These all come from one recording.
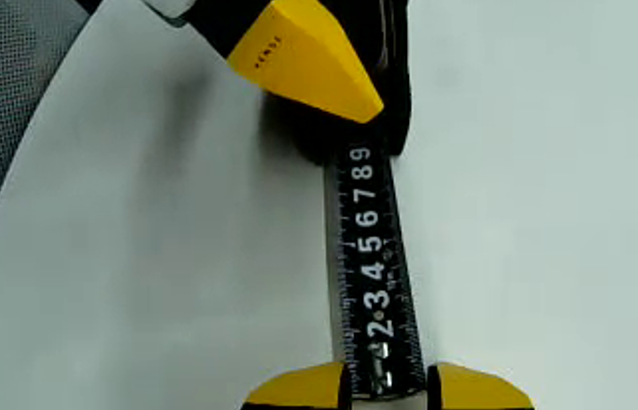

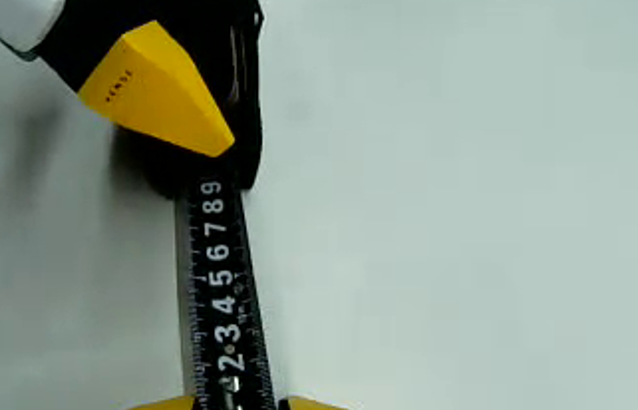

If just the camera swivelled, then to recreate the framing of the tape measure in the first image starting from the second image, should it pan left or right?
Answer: Left
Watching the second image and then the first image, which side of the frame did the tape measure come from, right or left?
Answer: Left
